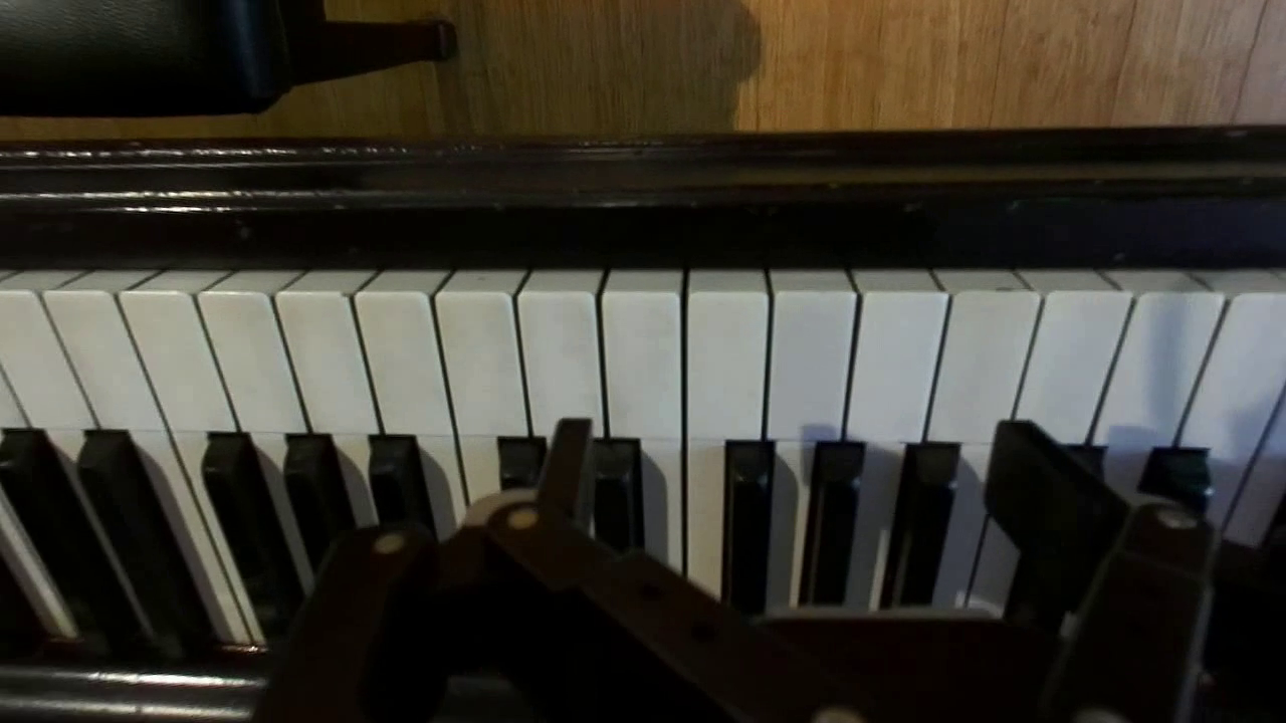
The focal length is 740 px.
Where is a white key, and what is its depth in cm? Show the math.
Location: (725, 292)
Opposite edges: (687, 433), (761, 434)
Span in the image = √((761 - 687)² + (434 - 433)²) = 74 px
Actual span ≈ 2.2 cm
Depth = focal length × actual span / span in the image = 740 × 2.2 / 74 = 22.0 cm
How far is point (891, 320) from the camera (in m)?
0.201
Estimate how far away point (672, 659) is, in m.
0.079
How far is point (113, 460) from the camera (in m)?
0.233
